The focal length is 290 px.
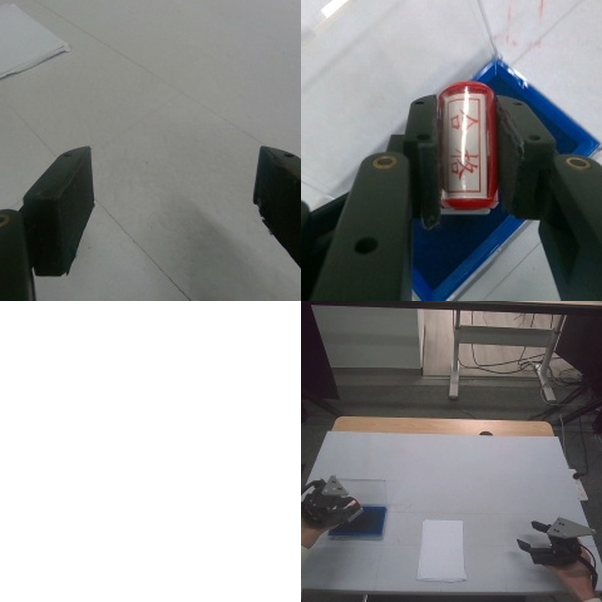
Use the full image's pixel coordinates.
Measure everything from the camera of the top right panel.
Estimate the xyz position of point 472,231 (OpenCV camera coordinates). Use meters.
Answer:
(0.011, 0.046, 0.162)

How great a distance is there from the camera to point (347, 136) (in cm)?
20.0

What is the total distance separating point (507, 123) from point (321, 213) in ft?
0.21

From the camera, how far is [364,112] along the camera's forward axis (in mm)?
203

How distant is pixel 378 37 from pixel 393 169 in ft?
0.56

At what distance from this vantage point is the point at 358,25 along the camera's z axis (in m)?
0.22

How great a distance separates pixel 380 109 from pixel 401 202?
148mm

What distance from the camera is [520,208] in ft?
0.30

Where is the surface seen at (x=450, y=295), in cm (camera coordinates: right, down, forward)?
(0.0, 7.8, 15.5)

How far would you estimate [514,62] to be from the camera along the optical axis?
0.20m

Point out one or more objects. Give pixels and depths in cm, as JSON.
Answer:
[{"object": "blue ink pad tray", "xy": [477, 240], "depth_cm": 16.0}, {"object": "small red stamp", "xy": [468, 151], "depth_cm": 10.4}]

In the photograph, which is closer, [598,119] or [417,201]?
[417,201]

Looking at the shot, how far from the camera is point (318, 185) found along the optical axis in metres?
0.19

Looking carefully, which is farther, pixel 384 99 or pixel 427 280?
pixel 384 99

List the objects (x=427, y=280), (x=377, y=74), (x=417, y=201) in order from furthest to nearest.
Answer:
(x=377, y=74), (x=427, y=280), (x=417, y=201)

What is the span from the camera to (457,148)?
0.344 feet

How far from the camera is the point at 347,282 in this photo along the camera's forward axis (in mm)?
47

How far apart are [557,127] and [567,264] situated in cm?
11.2
